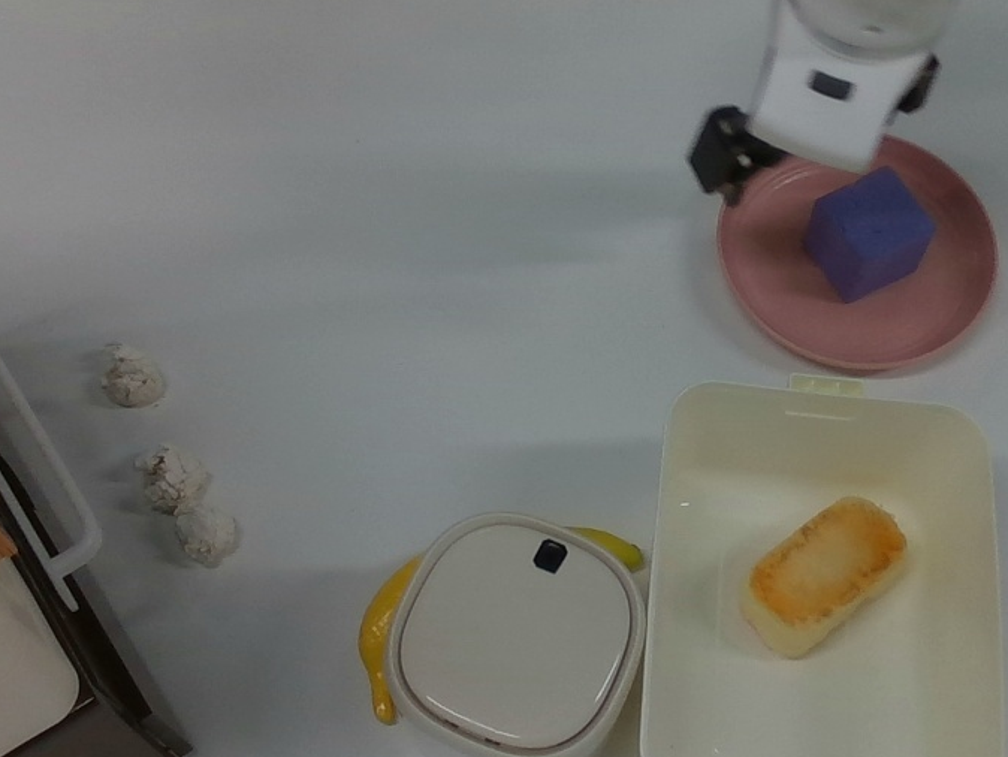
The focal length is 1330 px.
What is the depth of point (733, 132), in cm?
77.0
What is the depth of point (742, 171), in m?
0.818
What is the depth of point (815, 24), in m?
0.661
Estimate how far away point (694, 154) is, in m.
0.816
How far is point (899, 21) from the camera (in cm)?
63.4
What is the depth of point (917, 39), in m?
0.649
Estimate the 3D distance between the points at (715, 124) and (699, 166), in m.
0.046
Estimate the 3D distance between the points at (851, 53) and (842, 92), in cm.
1.9
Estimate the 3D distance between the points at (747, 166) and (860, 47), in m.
0.164
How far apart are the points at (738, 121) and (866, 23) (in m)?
0.142
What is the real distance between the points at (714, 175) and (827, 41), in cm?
15.2
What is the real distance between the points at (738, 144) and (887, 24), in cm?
14.6
